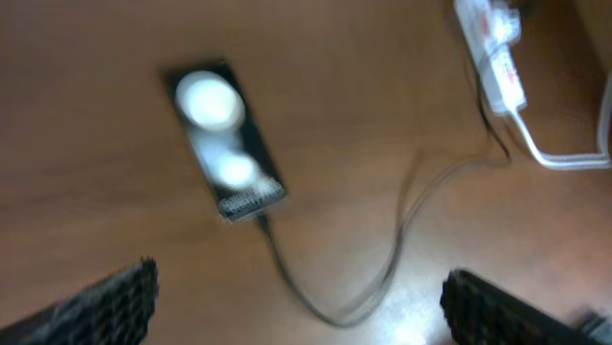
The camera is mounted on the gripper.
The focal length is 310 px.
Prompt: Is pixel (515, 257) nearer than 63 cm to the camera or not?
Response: Yes.

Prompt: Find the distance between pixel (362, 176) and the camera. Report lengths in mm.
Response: 374 mm.

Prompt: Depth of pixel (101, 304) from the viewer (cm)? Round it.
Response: 7 cm.

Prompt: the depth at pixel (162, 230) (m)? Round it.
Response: 0.28 m.

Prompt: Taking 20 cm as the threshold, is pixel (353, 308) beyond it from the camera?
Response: Yes.

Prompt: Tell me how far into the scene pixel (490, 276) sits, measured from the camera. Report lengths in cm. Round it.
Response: 42 cm.

